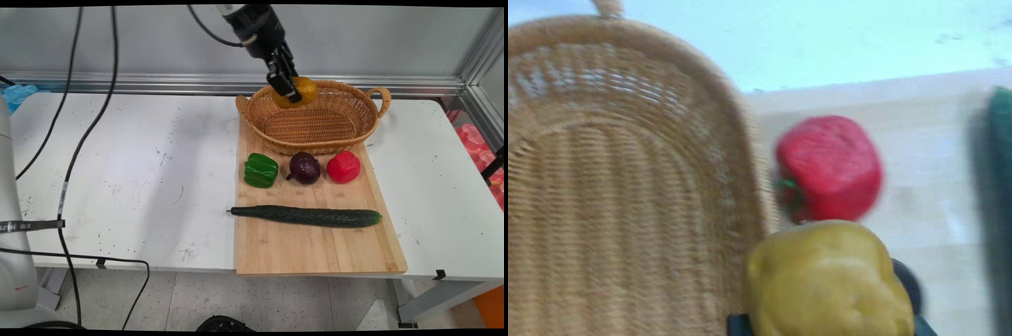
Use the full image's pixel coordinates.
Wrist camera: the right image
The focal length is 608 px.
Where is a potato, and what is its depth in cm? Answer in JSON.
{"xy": [829, 321], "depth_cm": 15.7}
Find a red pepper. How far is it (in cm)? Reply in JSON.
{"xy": [829, 168], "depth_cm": 39.5}
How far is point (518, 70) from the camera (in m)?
0.447
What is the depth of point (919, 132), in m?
0.470
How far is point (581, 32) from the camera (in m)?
0.438
